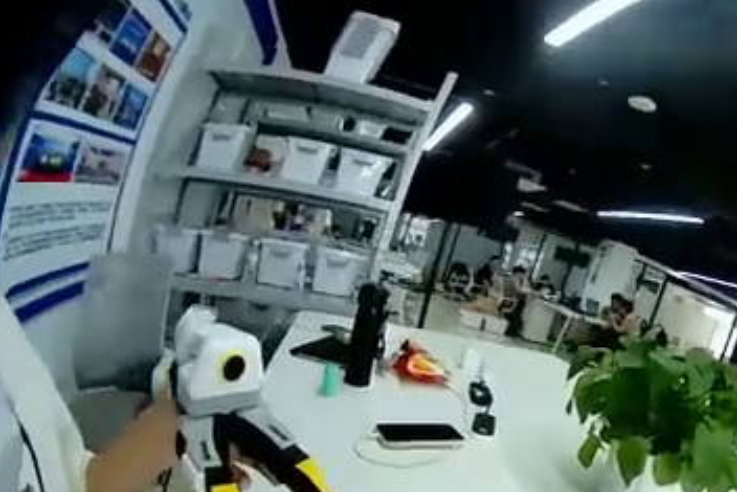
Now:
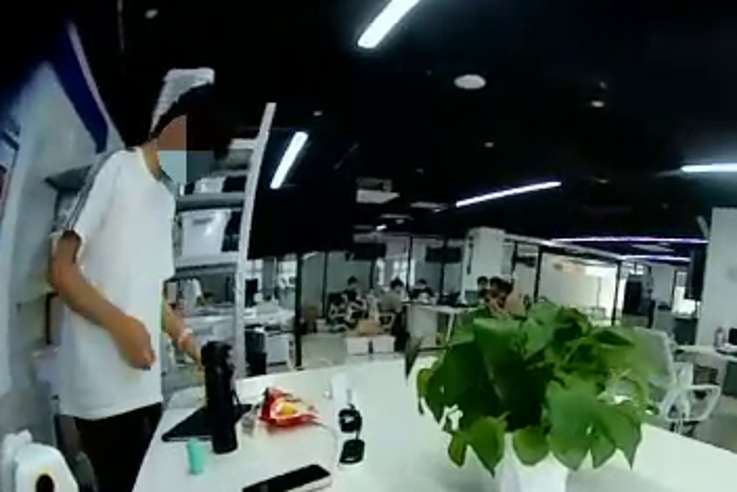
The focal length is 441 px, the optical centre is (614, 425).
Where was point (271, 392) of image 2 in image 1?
[410, 345]
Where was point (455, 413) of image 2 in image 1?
[599, 422]
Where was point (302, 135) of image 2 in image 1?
[468, 107]
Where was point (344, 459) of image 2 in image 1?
[476, 429]
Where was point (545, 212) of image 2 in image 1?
[680, 244]
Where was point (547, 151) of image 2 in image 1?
[698, 188]
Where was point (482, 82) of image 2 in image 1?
[653, 107]
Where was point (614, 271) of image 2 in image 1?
[731, 317]
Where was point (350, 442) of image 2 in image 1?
[482, 415]
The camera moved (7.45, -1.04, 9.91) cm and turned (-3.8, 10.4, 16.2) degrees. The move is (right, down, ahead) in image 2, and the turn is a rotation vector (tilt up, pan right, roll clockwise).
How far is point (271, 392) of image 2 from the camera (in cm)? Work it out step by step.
In image 1: (410, 345)
Lens distortion: too large to triangulate
Depth by eye ≈ 81.6 cm
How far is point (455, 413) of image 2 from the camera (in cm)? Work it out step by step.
In image 1: (599, 422)
Lens distortion: too large to triangulate
Depth by eye ≈ 59.6 cm
